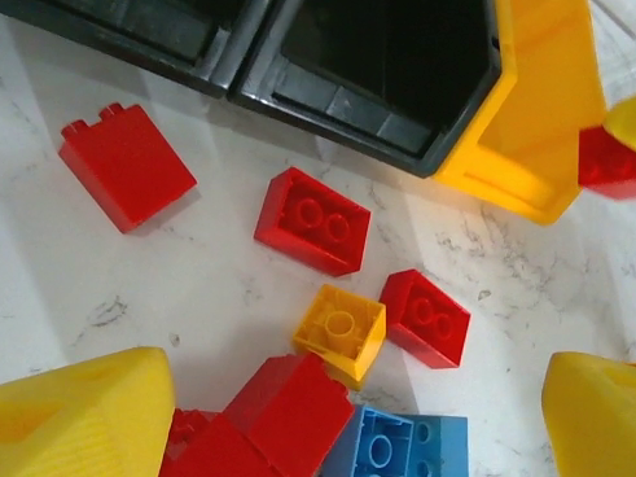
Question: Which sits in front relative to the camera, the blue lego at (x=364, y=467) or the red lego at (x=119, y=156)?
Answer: The red lego is in front.

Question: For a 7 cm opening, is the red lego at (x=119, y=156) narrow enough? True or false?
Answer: True

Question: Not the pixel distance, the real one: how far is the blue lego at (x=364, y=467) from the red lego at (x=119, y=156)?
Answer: That's roughly 16.1 cm.

